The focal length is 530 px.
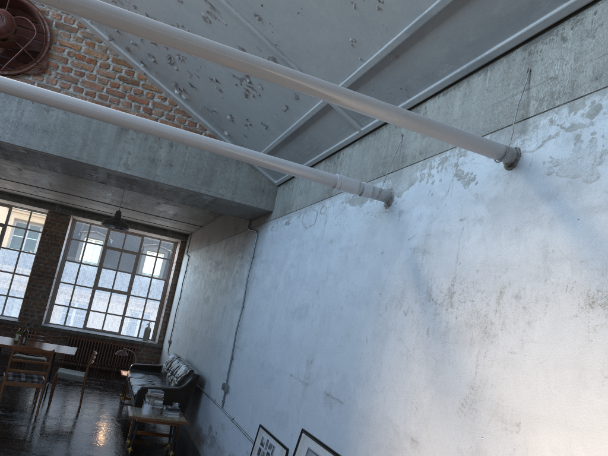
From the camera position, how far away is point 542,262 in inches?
94.6

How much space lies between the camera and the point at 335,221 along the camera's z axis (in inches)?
190

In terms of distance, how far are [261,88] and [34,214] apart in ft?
37.4

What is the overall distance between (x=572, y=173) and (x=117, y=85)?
5.65m

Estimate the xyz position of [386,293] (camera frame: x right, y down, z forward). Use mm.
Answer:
(571, 456, 3658)

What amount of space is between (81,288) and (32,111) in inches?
368

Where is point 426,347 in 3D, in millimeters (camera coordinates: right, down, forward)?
(715, 698, 3072)

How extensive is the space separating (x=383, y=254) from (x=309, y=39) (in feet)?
5.69

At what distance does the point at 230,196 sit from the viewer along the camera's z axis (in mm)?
6758

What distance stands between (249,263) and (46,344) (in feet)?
14.3

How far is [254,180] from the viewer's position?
689 cm

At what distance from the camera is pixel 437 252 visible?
10.5ft

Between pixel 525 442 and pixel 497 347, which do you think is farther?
pixel 497 347

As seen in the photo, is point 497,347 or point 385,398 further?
point 385,398

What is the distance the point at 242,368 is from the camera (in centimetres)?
654

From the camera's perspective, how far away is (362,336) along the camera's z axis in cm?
383

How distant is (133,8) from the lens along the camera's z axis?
5.32 meters

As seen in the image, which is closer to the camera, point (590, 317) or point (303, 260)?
point (590, 317)

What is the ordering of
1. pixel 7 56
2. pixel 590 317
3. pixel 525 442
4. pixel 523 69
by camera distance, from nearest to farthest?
1. pixel 590 317
2. pixel 525 442
3. pixel 523 69
4. pixel 7 56

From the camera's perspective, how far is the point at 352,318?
405 centimetres

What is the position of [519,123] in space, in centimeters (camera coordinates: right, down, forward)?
(113, -55, 278)

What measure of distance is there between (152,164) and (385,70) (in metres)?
3.62

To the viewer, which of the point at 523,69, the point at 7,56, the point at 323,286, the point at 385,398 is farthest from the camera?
the point at 7,56
